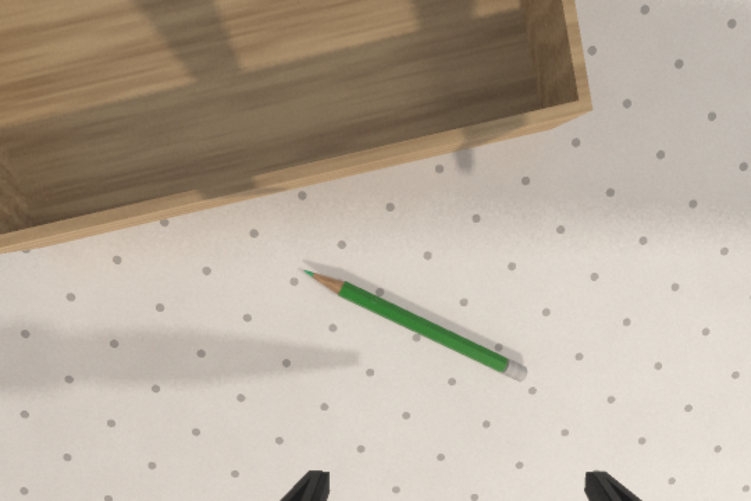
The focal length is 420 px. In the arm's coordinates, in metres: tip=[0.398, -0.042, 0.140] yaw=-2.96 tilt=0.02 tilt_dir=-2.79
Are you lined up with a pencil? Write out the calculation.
Pencil: at (423, 327)
Where the gripper would land: (438, 360)
Gap right in the picture ~ -0.008 m
Gap up in the picture ~ 0.018 m
Picture right, in the arm's axes = (cos(yaw), sin(yaw)) = (cos(-2.96), sin(-2.96)) = (-0.984, -0.181)
Picture up, in the arm's axes = (-sin(yaw), cos(yaw)) = (0.181, -0.984)
Move = gap right * picture right + gap up * picture up = -0.008 * (-0.984, -0.181) + 0.018 * (0.181, -0.984) = (0.011, -0.016) m
Goal = tip + move = (0.398, -0.042) + (0.011, -0.016) = (0.409, -0.058) m
Length of the move = sqrt(0.011**2 + (-0.016)**2) = 0.019 m
Lined up (within 0.02 m)? 0.019 < 0.02, so yes
